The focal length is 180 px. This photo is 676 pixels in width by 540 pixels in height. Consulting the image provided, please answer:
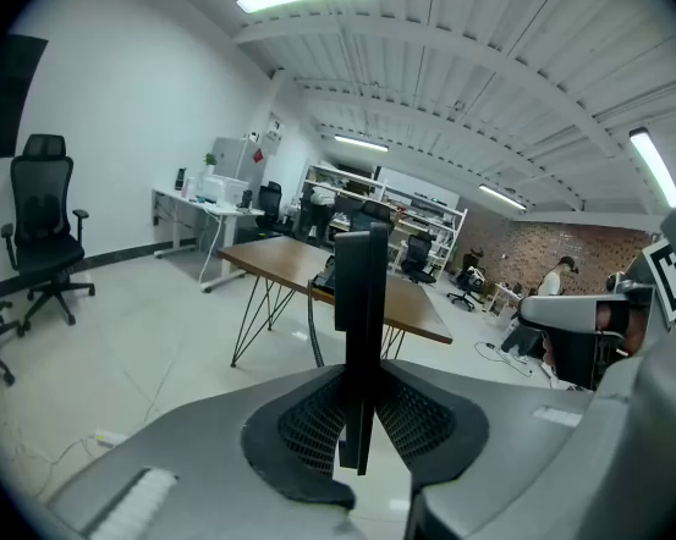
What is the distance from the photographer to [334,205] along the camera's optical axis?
2.37 meters

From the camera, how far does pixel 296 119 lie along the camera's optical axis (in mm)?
2708

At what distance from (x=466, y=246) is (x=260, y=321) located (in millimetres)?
5014

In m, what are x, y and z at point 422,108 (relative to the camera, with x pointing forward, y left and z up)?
(1.923, -1.157, 2.301)

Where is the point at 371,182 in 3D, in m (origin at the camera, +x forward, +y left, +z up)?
(3.686, -0.694, 1.887)

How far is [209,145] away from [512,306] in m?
5.23

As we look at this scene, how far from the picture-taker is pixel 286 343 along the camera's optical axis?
4.069ft

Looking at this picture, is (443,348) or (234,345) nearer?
(234,345)

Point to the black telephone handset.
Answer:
[360,302]

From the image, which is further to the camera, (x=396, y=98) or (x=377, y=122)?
(x=377, y=122)

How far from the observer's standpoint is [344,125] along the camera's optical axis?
338.3cm

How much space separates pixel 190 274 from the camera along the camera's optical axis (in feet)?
5.18

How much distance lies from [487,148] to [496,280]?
3.12 m

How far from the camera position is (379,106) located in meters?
2.13

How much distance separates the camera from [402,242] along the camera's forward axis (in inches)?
140.07

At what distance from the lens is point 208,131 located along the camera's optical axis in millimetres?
1609

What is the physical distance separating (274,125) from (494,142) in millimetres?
3323

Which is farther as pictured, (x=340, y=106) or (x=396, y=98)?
(x=340, y=106)
